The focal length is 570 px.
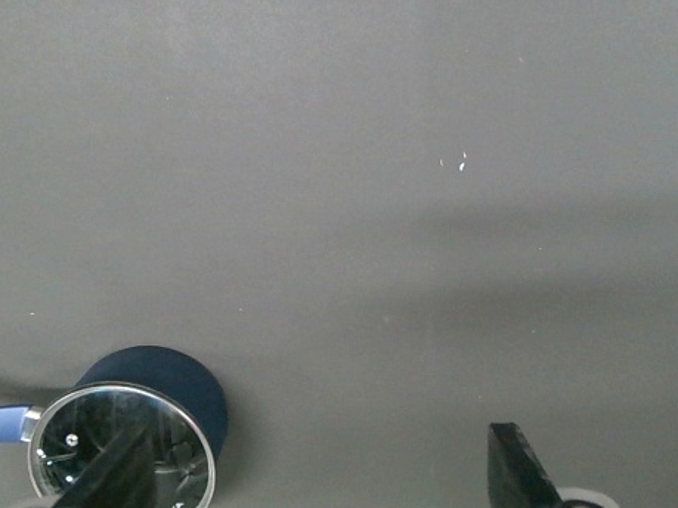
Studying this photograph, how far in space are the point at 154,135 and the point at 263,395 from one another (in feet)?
0.924

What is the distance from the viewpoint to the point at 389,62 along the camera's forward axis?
1.628ft

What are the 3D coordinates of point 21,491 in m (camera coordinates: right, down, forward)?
(-0.354, 0.265, 0.651)

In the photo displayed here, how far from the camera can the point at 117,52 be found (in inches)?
19.83

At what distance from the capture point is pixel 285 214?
0.542 meters

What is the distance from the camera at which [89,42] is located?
50.2cm

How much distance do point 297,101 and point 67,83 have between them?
20.6 cm

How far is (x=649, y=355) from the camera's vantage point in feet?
1.870

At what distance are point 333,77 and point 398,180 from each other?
109 mm

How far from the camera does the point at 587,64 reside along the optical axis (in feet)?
1.603

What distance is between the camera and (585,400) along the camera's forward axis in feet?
1.930

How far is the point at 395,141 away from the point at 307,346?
22.2 centimetres

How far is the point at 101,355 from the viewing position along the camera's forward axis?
59.6 centimetres

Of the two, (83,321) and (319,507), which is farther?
(319,507)

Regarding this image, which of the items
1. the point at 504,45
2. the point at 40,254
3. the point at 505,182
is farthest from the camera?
the point at 40,254

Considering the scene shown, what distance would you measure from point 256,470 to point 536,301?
350mm

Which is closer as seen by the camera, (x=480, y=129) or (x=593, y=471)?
(x=480, y=129)

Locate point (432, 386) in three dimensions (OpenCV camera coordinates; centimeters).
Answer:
(9.6, 13.6, 59.0)

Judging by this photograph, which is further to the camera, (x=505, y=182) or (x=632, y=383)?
(x=632, y=383)

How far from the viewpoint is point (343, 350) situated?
583 mm

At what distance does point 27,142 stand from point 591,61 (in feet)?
1.685

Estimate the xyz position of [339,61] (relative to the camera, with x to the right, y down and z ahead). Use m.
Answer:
(0.000, -0.169, 0.498)

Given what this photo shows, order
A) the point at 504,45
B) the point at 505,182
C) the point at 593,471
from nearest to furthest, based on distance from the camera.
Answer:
the point at 504,45, the point at 505,182, the point at 593,471
